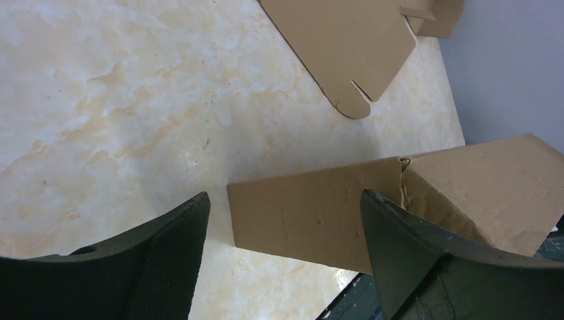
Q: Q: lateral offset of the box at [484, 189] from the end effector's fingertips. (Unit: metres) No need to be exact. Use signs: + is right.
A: +0.11
